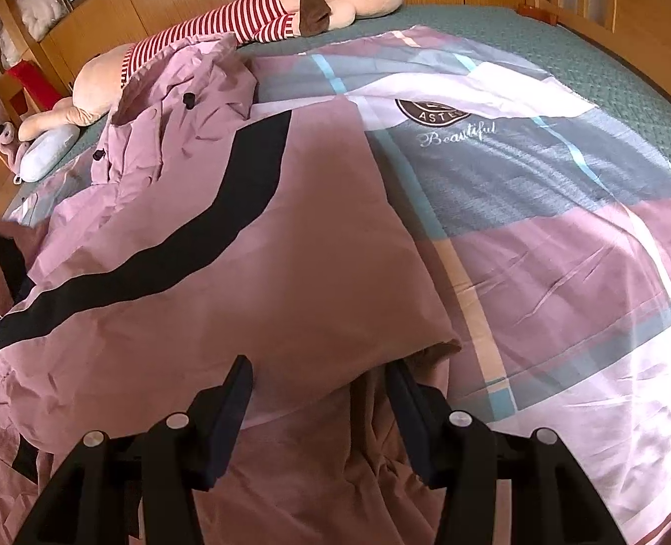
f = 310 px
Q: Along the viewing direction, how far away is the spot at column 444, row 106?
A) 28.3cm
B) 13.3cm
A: A)
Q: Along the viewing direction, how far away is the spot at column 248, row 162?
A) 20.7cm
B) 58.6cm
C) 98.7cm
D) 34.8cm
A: A)
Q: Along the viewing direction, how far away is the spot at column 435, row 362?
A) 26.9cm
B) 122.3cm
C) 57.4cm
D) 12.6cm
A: D)
